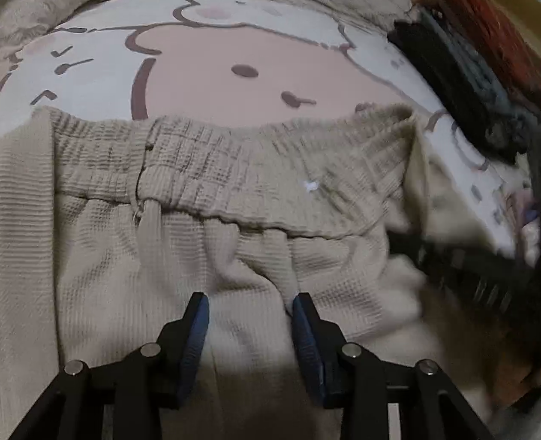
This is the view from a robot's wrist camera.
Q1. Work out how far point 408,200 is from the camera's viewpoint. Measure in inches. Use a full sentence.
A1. The distance from the camera to point 408,200 comes out to 6.8 inches.

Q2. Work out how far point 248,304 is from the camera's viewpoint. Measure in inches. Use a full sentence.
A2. The distance from the camera to point 248,304 comes out to 4.4 inches.

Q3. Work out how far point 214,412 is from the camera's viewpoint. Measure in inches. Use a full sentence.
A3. The distance from the camera to point 214,412 comes out to 3.4 inches.

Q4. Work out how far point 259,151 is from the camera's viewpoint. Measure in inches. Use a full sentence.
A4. The distance from the camera to point 259,151 comes out to 6.0 inches.

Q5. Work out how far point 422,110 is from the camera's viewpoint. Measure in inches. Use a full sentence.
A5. The distance from the camera to point 422,110 comes out to 11.7 inches.

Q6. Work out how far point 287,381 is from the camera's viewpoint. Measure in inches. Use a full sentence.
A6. The distance from the camera to point 287,381 comes out to 3.9 inches.

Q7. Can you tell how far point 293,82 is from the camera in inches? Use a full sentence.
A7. Along the camera's viewing axis, point 293,82 is 8.7 inches out.

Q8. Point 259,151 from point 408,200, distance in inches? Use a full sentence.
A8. A straight line from point 259,151 to point 408,200 would be 4.4 inches long.

